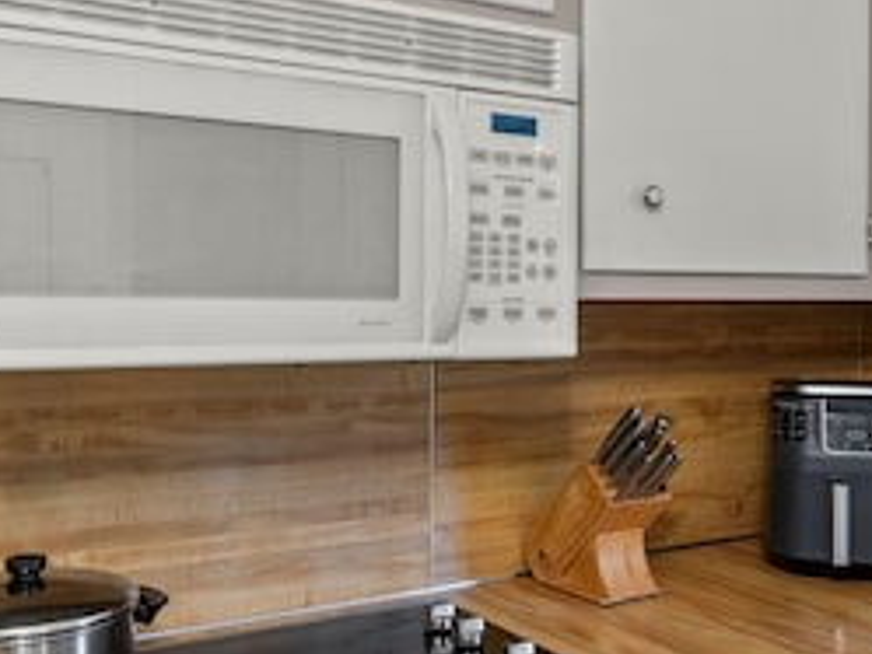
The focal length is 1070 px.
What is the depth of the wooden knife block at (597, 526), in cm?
158.5
